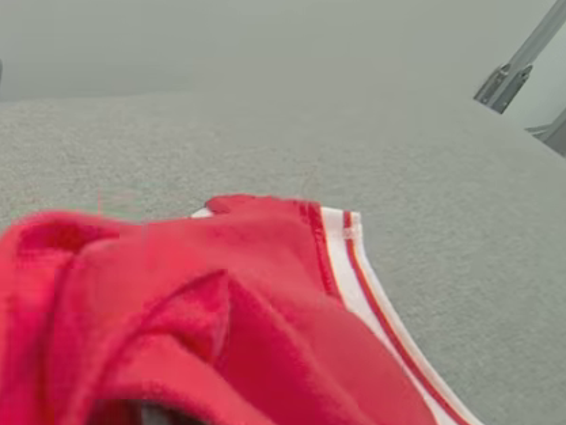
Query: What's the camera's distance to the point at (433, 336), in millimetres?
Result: 353 millimetres
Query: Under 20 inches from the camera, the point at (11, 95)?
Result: no
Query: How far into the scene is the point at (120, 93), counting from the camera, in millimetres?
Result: 791 millimetres
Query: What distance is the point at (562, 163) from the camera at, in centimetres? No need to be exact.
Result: 66 centimetres
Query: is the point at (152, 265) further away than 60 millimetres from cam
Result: yes
